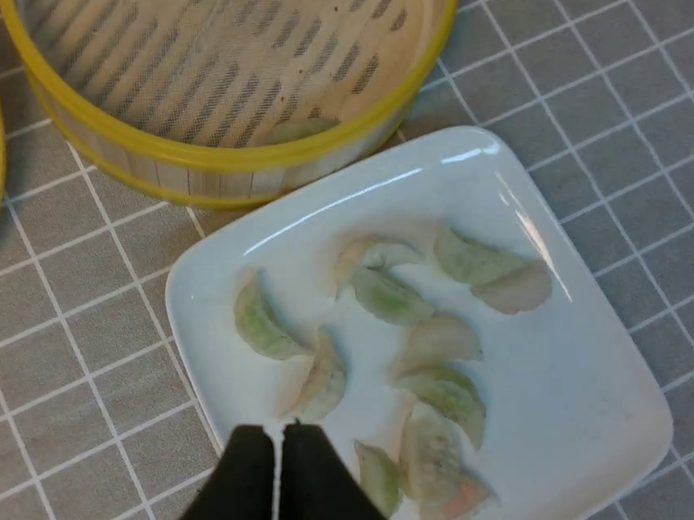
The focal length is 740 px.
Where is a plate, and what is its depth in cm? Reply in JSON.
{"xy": [579, 421], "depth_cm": 42.6}
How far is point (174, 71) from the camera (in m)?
0.438
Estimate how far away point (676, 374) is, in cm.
44.5
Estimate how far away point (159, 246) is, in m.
0.441
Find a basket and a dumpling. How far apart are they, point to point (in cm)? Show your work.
Basket: at (166, 97), depth ~ 43.4 cm
Dumpling: at (261, 331), depth ~ 40.7 cm
Offset across the image ~ 14.7 cm
Depth offset = 43.4 - 40.7 = 2.7 cm
Straight-line distance = sqrt(offset across the image**2 + depth offset**2) = sqrt(14.7**2 + 2.7**2) = 14.9 cm
